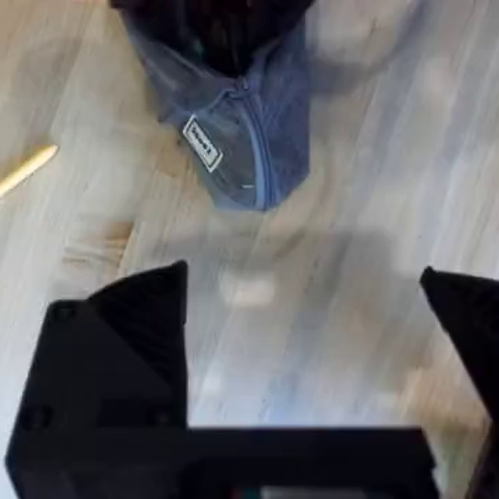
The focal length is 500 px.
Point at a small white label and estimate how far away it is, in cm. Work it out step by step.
Pixel: (204, 147)
Endpoints: (185, 123), (218, 165)
Size in pixels = √((218 − 185)² + (165 − 123)²) = 53 px
Physical size ≈ 3.7 cm
Depth = focal length × physical size / size in pixels = 500 × 3.7 / 53 = 34.9 cm
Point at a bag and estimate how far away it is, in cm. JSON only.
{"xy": [239, 117], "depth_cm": 30.1}
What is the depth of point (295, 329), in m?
0.374
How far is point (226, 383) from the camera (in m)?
0.377
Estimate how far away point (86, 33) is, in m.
0.409
